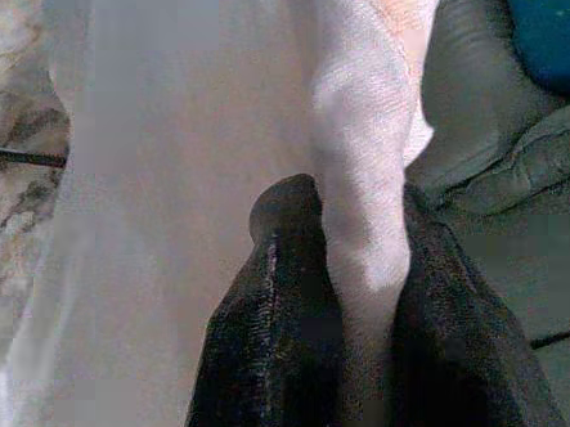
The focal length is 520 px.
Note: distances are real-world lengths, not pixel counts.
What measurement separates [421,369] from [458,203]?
64.5 centimetres

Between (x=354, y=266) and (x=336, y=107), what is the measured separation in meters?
0.02

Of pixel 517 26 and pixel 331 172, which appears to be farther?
pixel 517 26

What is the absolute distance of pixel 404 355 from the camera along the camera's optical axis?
63mm

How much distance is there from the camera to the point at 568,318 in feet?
1.75

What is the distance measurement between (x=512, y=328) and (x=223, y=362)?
3.3cm

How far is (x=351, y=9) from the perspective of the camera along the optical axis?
6.6 centimetres

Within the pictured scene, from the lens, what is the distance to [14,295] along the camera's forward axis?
0.68 meters

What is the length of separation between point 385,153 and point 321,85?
1.2cm

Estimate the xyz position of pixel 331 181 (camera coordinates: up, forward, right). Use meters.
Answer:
(0.004, 0.065, 0.006)

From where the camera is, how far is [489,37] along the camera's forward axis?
24.43 inches

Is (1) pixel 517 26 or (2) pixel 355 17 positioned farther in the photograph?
(1) pixel 517 26

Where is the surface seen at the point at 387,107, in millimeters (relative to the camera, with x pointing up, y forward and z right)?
(13, 64, 13)

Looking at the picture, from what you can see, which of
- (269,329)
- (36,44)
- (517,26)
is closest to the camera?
(269,329)

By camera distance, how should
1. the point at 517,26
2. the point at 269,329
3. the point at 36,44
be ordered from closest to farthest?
the point at 269,329 < the point at 517,26 < the point at 36,44

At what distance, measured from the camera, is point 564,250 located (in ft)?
1.77

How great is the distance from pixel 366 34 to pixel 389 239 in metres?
0.03

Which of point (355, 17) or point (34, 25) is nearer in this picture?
point (355, 17)

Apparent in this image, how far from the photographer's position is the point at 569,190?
1.767 ft

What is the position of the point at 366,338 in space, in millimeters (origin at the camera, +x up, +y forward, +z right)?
(-15, 65, 10)

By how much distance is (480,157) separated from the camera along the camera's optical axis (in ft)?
1.97

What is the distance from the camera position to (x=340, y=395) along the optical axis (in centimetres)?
6.5

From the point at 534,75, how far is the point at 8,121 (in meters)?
0.71
